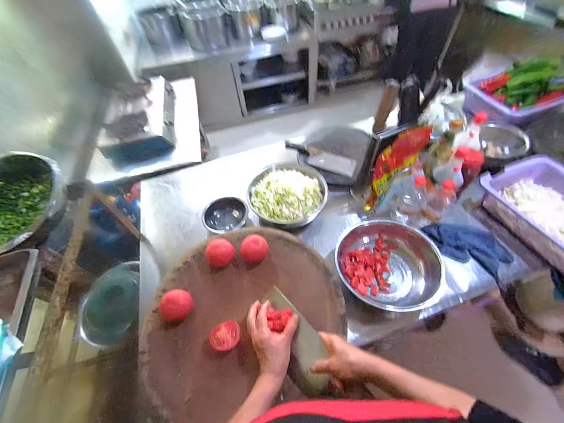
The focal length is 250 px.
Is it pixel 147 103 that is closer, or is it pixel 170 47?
pixel 147 103

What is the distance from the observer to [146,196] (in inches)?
36.09

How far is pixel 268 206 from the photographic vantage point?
0.77 metres

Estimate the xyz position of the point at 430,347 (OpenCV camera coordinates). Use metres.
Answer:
(0.876, 0.803, 1.473)

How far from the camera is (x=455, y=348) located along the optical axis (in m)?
1.40

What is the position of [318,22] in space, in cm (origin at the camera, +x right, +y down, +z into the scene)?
(32.1, -167.9, 220.9)

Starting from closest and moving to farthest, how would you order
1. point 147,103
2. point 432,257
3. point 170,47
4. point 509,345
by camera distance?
point 432,257
point 509,345
point 147,103
point 170,47

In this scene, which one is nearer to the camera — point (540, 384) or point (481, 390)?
point (540, 384)

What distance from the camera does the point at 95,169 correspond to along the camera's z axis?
4.276 feet

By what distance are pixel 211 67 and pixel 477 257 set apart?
233.1 cm

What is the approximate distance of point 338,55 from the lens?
2.39 metres

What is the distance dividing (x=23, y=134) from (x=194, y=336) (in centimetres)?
132.7

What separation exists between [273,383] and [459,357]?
146.1cm

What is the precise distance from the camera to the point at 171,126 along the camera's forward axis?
142.1 centimetres

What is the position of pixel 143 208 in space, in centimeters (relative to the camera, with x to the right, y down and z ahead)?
(-49.8, -1.2, 89.7)

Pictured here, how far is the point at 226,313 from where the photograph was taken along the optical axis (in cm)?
60.5

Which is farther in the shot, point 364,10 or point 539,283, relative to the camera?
point 364,10

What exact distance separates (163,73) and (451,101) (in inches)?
94.92

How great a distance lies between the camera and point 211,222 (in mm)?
815

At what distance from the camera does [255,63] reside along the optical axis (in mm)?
2291

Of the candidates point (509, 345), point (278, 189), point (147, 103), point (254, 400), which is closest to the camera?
point (254, 400)

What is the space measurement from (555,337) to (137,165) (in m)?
2.27

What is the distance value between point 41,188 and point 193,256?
375 millimetres
